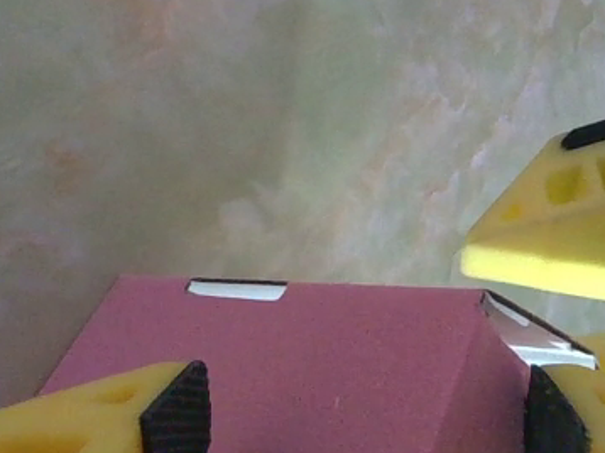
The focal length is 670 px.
how far from the pink box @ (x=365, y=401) are the gripper tips right now
0.007 m

